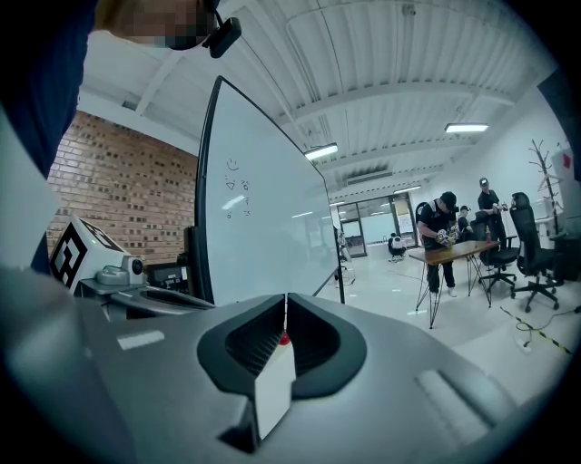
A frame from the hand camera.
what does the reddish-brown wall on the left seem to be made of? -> bricks
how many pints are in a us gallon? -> 8 pints
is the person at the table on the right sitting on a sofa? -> no, they're standing
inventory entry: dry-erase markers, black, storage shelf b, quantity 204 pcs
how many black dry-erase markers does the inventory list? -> The inventory lists 204 black dry-erase markers.
Please tell me the depth of pixel <379, 149> as seen from the camera. Use metres. -> 2.318
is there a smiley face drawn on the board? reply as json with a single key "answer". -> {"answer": "yes"}
